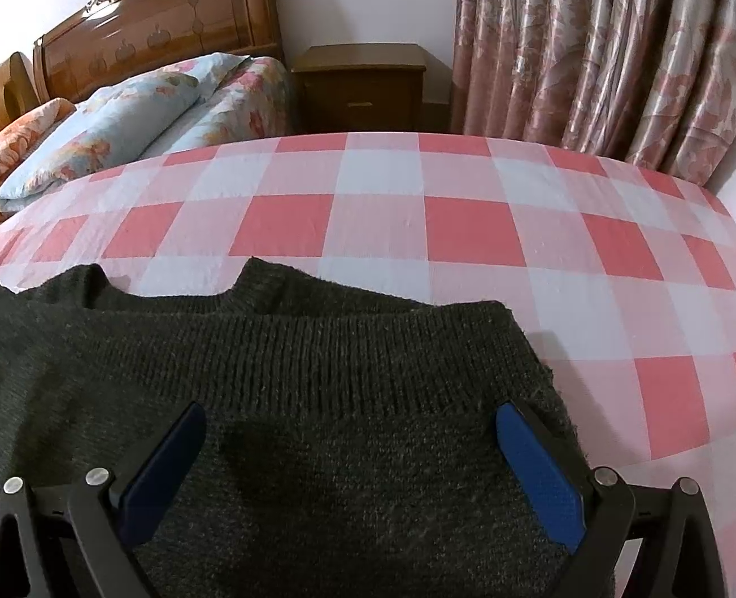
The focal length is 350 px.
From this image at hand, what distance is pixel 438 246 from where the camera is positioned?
0.185m

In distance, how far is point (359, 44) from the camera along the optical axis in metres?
1.180

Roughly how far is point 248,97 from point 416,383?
1.076 m

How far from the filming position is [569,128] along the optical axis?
1.413ft

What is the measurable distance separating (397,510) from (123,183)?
332 mm

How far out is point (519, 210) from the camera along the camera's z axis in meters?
0.202

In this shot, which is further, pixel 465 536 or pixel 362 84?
pixel 362 84

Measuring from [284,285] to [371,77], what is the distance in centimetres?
114.3

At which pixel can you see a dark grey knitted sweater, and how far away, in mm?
[296,413], 118 mm

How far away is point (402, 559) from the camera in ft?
0.291

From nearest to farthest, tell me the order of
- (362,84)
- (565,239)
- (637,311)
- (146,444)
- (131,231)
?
1. (146,444)
2. (637,311)
3. (565,239)
4. (131,231)
5. (362,84)

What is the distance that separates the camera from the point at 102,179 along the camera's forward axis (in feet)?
0.867

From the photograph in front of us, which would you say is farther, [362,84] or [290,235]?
[362,84]

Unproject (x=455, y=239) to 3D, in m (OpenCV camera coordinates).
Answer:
(0.049, -0.033, 0.188)

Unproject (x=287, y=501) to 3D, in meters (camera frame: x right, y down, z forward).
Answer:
(-0.026, 0.068, 0.100)

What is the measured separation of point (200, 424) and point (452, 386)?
9.0cm

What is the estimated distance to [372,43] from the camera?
1.178m

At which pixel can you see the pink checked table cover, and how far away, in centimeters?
(465, 232), 19.1 centimeters

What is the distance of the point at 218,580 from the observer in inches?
3.12
